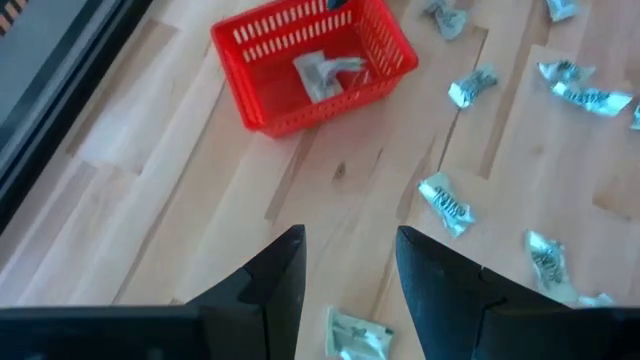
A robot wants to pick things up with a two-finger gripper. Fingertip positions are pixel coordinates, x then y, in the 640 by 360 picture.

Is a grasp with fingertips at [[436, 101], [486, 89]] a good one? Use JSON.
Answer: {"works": false, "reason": "slips"}

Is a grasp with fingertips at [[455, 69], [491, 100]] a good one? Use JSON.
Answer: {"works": true}

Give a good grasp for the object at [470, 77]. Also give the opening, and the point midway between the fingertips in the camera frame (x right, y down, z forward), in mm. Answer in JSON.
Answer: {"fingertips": [[456, 69], [490, 101]], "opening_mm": 45, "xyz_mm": [146, -95, 312]}

